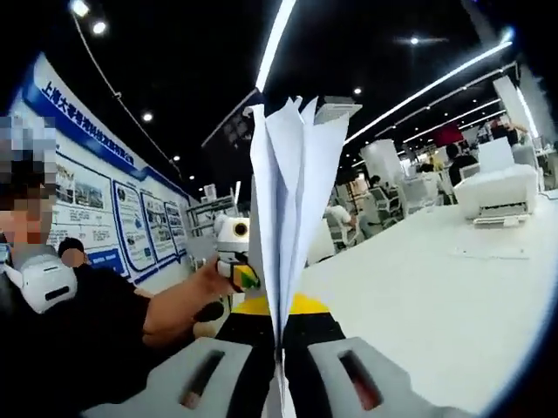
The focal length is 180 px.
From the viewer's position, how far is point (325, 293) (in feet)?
1.471

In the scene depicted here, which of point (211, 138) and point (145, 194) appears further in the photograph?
point (145, 194)

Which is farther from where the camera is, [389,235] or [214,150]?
[214,150]

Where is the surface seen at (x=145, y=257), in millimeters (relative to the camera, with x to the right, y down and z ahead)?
(-1708, 581, 1834)

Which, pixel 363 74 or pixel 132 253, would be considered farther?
pixel 363 74

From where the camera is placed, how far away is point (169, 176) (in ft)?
12.722

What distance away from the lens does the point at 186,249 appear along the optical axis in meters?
3.828

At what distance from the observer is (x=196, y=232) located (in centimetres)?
504.3

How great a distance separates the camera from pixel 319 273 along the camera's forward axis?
23.60 inches

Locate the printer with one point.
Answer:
[496, 193]

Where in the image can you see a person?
(78,330)

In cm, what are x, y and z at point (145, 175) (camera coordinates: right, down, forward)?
(-225.7, -61.3, 245.1)

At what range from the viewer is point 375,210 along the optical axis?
12.497 feet

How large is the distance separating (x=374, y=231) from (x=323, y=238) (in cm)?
207.6

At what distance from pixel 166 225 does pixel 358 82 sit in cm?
440.5

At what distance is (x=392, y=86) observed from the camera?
8.220 feet

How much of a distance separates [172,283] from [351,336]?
9.674ft

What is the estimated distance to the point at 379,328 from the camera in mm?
237

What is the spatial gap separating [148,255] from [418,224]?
108.64 inches
